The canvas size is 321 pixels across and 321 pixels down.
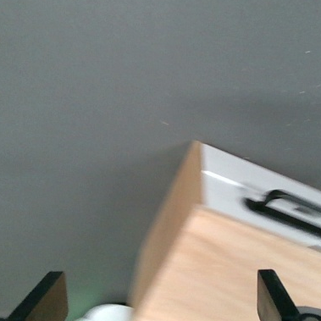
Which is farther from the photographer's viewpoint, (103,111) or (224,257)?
(103,111)

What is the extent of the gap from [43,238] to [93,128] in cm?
25.6

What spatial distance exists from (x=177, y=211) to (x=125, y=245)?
9.33 inches

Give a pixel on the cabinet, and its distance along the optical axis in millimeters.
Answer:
(228, 274), 379 millimeters

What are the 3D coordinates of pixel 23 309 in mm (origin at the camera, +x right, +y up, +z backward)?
(-49, -54, -120)

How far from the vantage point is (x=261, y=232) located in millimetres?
352

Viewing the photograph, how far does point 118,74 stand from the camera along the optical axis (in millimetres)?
507

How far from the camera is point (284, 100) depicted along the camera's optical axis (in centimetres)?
49.9

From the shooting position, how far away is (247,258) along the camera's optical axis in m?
0.367

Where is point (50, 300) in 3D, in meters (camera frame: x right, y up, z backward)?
(-0.045, -0.057, -0.136)

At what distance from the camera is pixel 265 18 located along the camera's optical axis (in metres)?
0.456

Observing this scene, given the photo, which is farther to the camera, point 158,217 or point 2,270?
point 2,270

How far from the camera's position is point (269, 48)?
18.56 inches

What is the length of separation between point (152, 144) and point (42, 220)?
10.29 inches

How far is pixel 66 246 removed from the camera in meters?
0.652

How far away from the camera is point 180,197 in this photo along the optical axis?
462 mm

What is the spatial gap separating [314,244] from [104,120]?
1.173ft

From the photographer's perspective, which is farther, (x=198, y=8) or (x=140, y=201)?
(x=140, y=201)
